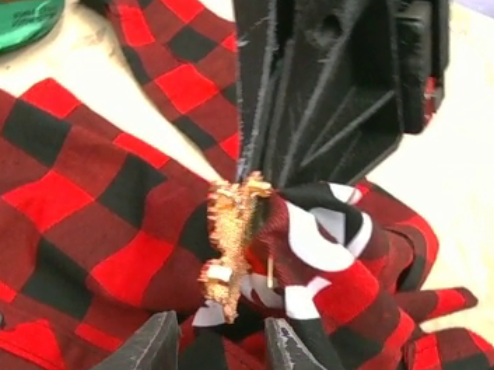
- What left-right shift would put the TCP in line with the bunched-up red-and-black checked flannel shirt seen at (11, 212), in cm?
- Left by 13.0cm.
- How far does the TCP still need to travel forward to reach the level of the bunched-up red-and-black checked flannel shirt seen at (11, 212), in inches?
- 5.6in.
